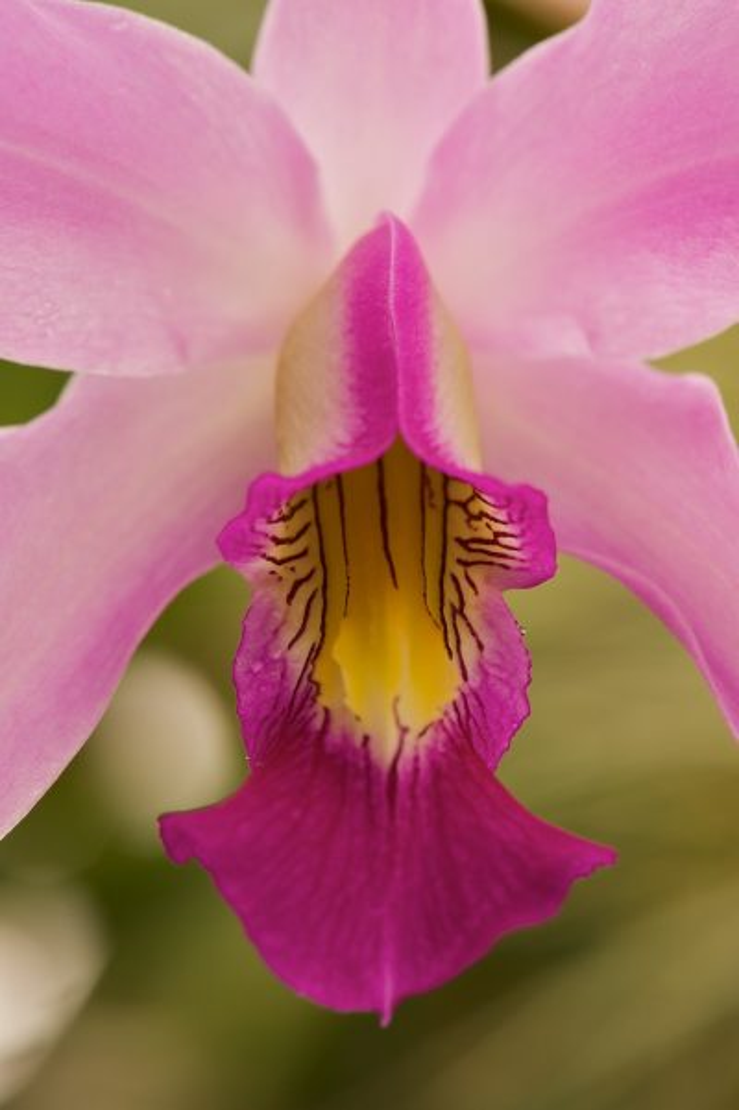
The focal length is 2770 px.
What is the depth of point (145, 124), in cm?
17.3
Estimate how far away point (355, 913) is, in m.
0.162
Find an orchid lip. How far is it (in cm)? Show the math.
Position in the image: (379, 662)
Edges: (385, 1016), (390, 218)
Size in pixels = sqrt((390 - 385)^2 + (1016 - 218)^2) = 798 px
Actual size: about 5.0 cm
Depth = focal length * actual size / size in pixels = 2770 * 5.0 / 798 = 17.4 cm
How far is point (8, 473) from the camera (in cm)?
17.8
